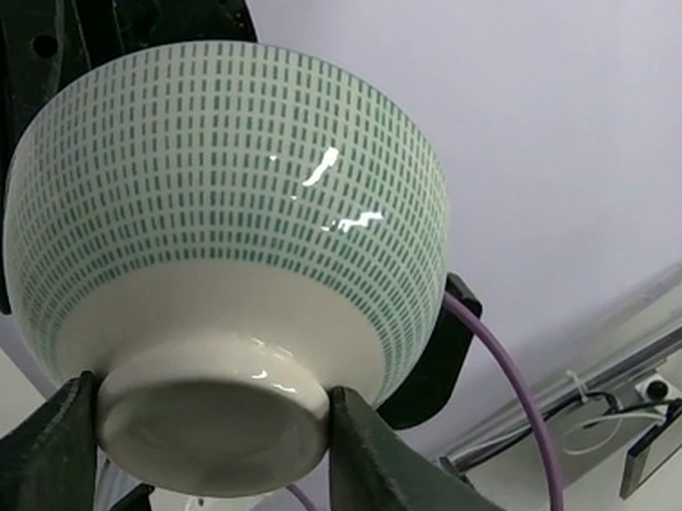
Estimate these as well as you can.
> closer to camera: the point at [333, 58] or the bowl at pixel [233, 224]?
the bowl at pixel [233, 224]
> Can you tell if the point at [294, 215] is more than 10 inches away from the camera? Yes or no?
no
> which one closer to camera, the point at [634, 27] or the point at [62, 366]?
the point at [62, 366]
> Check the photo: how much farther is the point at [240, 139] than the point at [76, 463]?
1 inch
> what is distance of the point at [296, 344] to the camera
5 inches
